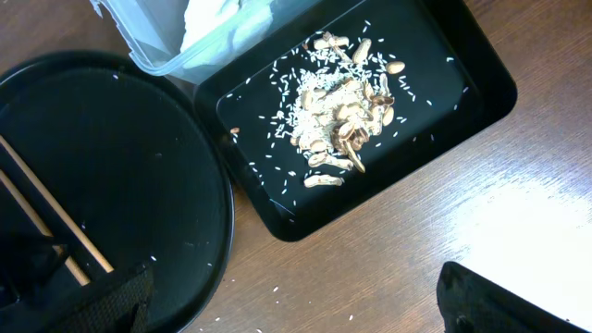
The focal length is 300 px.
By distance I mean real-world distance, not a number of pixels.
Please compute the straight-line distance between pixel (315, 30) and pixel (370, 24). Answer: 58 mm
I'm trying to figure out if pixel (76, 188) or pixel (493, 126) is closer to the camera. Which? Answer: Pixel (493, 126)
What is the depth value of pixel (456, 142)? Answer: 302 mm
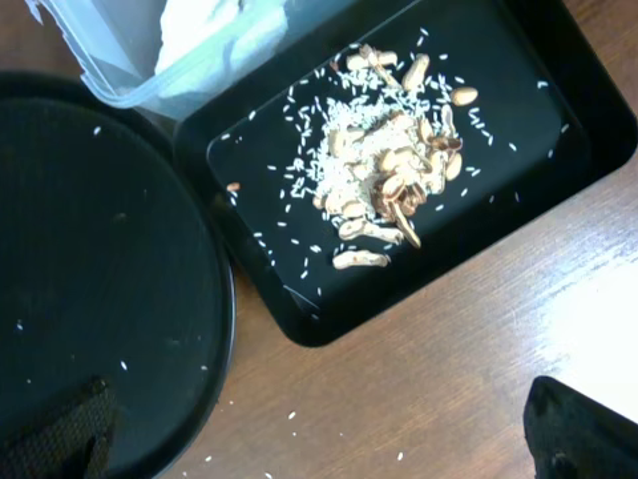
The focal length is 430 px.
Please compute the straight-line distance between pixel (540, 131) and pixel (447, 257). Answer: 113 mm
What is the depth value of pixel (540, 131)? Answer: 311 mm
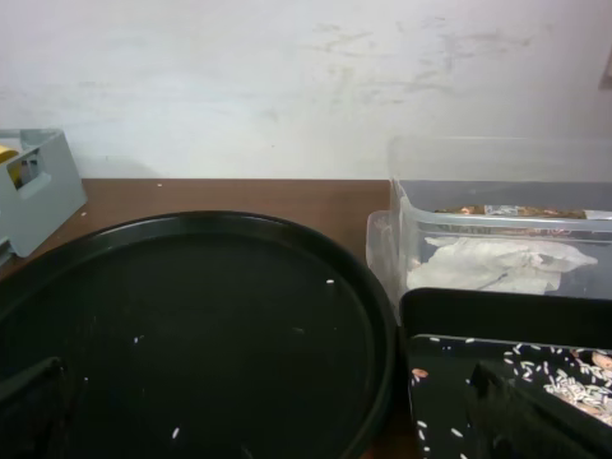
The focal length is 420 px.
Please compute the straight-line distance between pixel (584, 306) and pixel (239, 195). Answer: 410 mm
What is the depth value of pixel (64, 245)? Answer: 422 mm
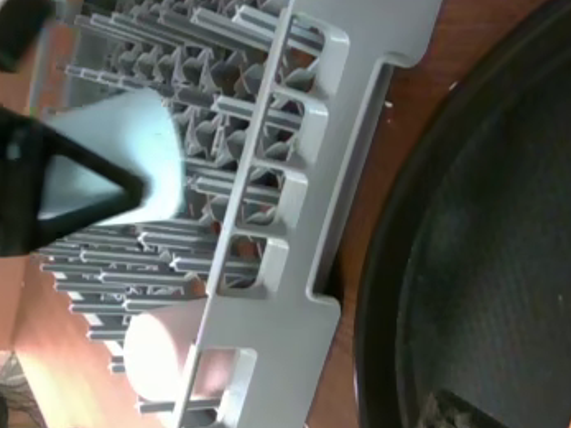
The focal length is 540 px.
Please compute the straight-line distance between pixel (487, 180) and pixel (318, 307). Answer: 124 mm
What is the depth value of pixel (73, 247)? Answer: 638 mm
